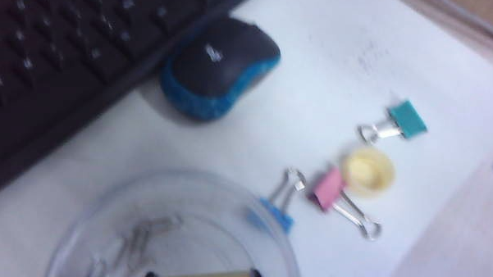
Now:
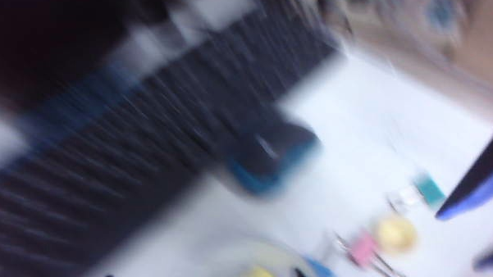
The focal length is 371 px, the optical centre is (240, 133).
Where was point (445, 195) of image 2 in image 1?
[426, 128]
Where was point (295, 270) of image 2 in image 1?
[243, 215]
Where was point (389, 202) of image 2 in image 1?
[361, 134]
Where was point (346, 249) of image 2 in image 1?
[307, 189]
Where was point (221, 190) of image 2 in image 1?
[148, 112]
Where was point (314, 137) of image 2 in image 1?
[277, 50]
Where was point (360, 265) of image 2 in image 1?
[323, 208]
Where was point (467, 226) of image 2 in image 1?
[446, 164]
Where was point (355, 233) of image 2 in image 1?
[319, 170]
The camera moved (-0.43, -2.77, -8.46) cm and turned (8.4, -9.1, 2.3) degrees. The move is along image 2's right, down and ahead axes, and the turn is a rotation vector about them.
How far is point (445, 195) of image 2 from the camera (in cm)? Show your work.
Match in image 1: (426, 128)
Lens distortion: small
Corrected for the turn = (426, 128) rotated by (-8.4, 9.1, -2.3) degrees = (510, 175)
Disparity in x = 510 - 445 = 65 px
Pixels from centre = 510 - 240 = 270 px
Depth = (focal length * move right - pixels from centre * move ahead) / disparity = (371 * (-0.43) - 270 * (-8.46)) / 65 = (-159.53 - (-2284.2)) / 65 = 2124.67 / 65 = 32.7 cm
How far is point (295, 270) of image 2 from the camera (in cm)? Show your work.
Match in image 1: (243, 215)
Lens distortion: small
Corrected for the turn = (243, 215) rotated by (-8.4, 9.1, -2.3) degrees = (309, 275)
Disparity in x = 309 - 295 = 14 px
Pixels from centre = 309 - 240 = 69 px
Depth = (focal length * move right - pixels from centre * move ahead) / disparity = (371 * (-0.43) - 69 * (-8.46)) / 14 = (-159.53 - (-583.74)) / 14 = 424.21 / 14 = 30.3 cm
